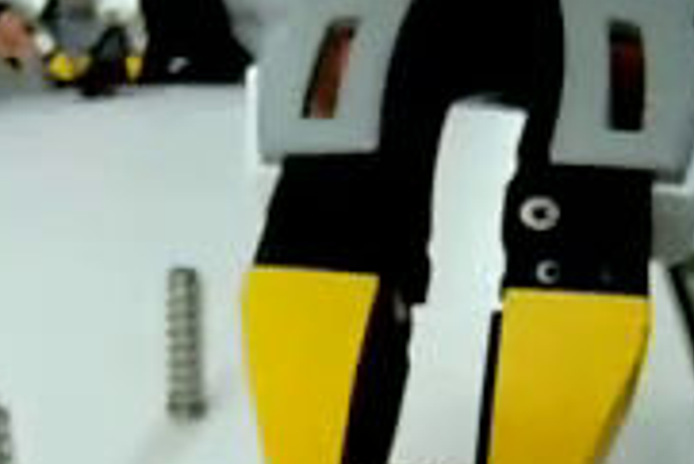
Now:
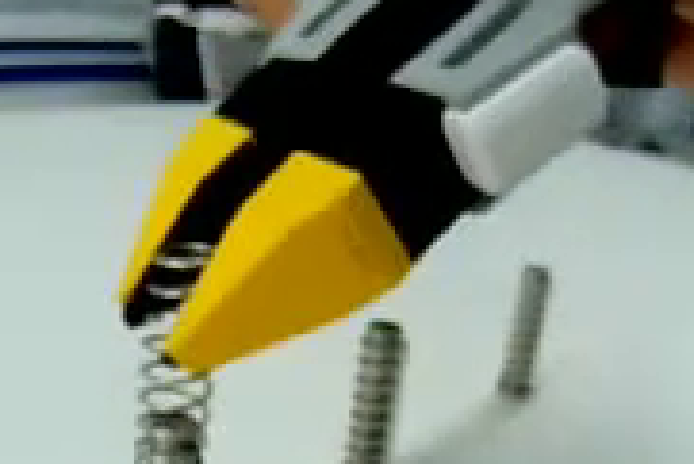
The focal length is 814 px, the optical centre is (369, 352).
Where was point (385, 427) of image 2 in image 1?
out of view
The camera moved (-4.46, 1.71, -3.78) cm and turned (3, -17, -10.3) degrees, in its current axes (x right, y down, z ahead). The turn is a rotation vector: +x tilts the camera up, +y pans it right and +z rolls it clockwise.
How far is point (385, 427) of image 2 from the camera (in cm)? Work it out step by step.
Match in image 1: out of view, so can't triangulate
Depth by eye ≈ 25.3 cm
